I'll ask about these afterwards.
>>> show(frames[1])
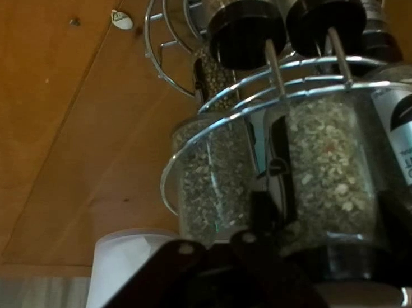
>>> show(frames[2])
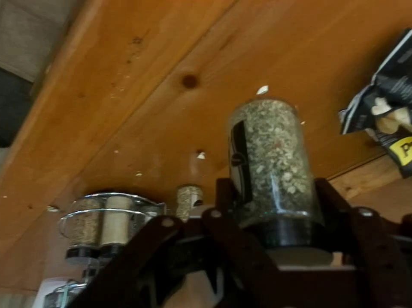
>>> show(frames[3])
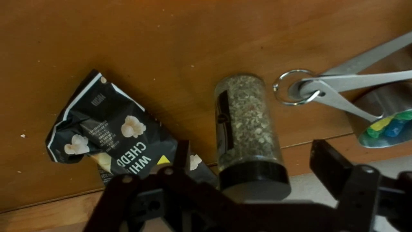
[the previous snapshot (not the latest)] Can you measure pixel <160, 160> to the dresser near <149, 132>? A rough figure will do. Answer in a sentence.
The distance from pixel <160, 160> to the dresser near <149, 132> is 6 centimetres.
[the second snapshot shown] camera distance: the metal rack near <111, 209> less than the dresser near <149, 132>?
nope
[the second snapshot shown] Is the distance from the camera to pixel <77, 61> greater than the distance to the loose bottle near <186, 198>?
nope
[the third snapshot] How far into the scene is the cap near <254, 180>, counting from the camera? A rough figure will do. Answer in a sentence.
In camera coordinates, the cap near <254, 180> has a depth of 13 centimetres.
